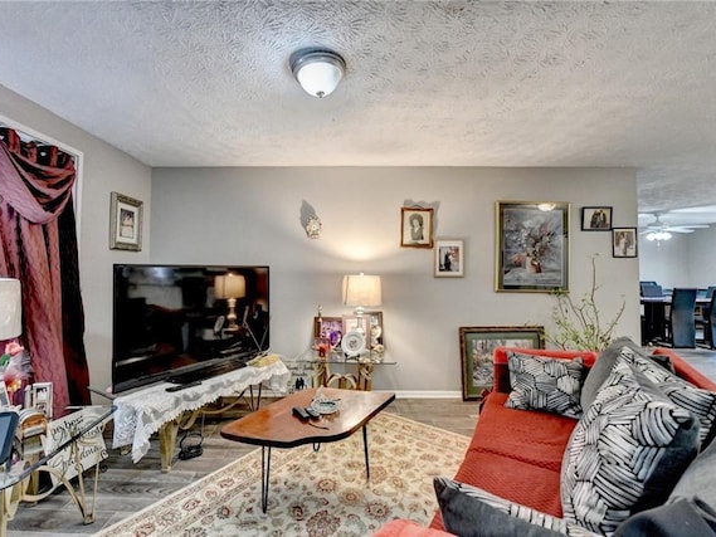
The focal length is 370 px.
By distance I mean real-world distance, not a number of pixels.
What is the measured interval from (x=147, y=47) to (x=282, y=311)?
8.60 ft

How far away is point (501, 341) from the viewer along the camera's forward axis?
3.93 meters

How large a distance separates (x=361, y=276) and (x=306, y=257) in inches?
28.2

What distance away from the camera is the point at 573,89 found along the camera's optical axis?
2.33 metres

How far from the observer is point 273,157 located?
3.60 metres

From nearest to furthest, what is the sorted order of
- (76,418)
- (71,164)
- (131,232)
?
(76,418) → (71,164) → (131,232)

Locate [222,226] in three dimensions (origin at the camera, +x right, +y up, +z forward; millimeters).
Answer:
(-1445, 439, 3906)

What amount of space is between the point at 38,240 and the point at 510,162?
3986 millimetres

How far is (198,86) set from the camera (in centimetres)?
223

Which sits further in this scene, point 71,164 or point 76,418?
point 71,164

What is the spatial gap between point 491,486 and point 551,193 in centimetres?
338

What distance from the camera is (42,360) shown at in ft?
7.69

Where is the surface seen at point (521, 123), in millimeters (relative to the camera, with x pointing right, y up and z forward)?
(1214, 1079, 2845)

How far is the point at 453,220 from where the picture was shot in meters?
4.01

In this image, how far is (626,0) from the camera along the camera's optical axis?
1.59 meters

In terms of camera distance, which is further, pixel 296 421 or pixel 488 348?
pixel 488 348

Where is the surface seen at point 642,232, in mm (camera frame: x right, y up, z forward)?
(6482, 833, 8833)

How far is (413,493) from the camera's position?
85.9 inches

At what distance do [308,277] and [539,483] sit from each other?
9.26 ft

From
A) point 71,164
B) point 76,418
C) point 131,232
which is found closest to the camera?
point 76,418

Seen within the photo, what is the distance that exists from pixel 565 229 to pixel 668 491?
3409 mm

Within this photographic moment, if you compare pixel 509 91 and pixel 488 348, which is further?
pixel 488 348

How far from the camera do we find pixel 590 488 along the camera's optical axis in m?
1.15
